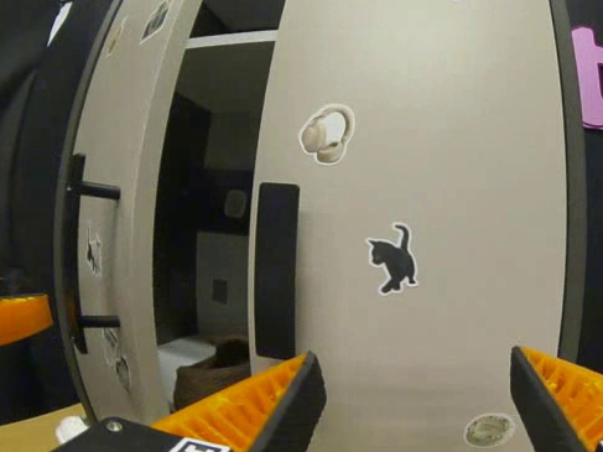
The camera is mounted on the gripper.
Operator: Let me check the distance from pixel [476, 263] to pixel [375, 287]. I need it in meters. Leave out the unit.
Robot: 0.082
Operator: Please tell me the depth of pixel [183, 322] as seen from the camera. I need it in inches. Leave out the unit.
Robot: 25.6
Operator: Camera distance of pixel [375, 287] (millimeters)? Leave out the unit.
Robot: 304
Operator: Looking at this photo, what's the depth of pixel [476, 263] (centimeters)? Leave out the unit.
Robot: 28.3
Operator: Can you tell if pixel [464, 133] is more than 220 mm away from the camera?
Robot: Yes
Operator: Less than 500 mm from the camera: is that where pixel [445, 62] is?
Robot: Yes
